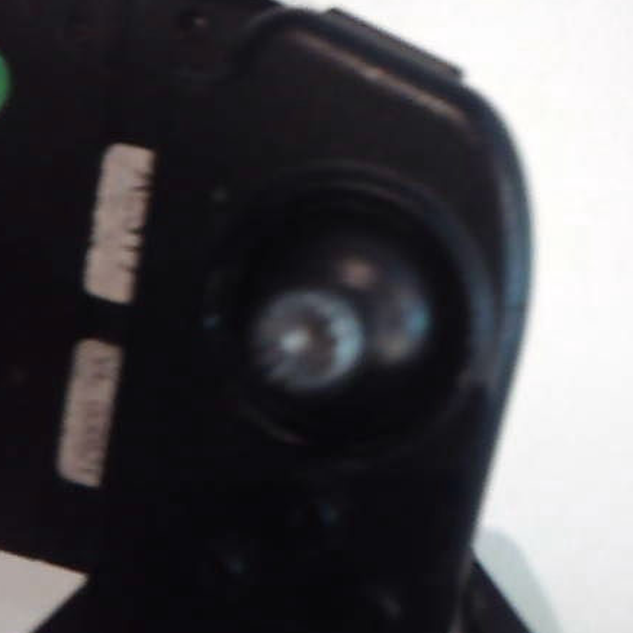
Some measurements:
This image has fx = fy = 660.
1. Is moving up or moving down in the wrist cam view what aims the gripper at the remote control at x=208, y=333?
Judging by the wrist camera, the tool tip reaches alignment with the remote control at x=208, y=333 by moving up.
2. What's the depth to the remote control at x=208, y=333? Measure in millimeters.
Looking through the camera, the remote control at x=208, y=333 is about 74 mm away.
